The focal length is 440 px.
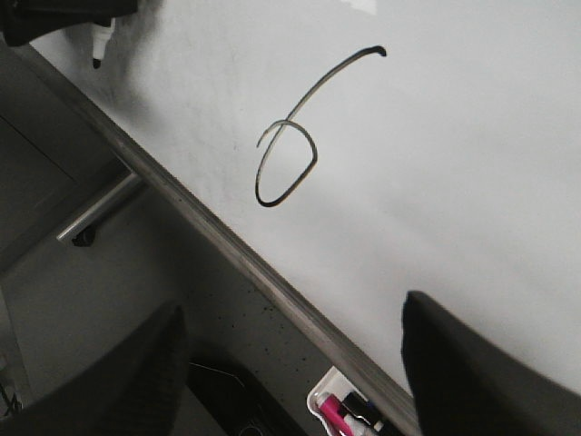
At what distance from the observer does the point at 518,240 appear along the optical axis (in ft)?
0.59

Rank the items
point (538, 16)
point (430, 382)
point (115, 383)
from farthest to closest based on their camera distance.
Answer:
point (538, 16) > point (430, 382) > point (115, 383)

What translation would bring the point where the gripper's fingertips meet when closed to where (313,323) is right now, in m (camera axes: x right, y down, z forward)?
(0.011, 0.036, 0.143)

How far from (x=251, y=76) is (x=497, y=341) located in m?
0.18

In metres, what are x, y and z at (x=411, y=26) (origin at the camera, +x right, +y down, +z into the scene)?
(0.050, -0.077, 0.190)

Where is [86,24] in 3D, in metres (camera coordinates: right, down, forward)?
(-0.164, -0.145, 0.354)

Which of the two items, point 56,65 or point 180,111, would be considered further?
point 56,65

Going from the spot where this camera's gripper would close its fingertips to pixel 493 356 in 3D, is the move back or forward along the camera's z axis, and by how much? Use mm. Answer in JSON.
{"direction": "back", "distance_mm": 36}

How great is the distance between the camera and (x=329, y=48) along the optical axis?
218mm

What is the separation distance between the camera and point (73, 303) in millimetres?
1393

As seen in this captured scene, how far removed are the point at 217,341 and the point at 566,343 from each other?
3.662ft

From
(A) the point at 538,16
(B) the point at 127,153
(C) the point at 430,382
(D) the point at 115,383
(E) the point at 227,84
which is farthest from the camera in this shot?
(B) the point at 127,153

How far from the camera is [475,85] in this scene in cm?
17.9

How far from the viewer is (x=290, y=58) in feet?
0.77

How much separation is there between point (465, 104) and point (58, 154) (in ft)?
4.49

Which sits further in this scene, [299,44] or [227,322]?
[227,322]

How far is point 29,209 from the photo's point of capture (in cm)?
137.9

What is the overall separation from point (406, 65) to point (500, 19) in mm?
40

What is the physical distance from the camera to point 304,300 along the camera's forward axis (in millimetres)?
266

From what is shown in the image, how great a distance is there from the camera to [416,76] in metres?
0.19

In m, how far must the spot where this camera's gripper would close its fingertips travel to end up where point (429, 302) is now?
0.04

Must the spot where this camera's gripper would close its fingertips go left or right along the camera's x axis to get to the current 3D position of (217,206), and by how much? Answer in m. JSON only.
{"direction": "left", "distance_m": 0.052}

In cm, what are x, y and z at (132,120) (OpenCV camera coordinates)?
(-12.4, -6.8, 34.2)

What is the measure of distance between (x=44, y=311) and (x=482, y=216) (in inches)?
60.97

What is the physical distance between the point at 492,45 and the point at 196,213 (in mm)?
211

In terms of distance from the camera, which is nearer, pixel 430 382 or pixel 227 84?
pixel 430 382

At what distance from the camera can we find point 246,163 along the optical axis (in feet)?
0.90
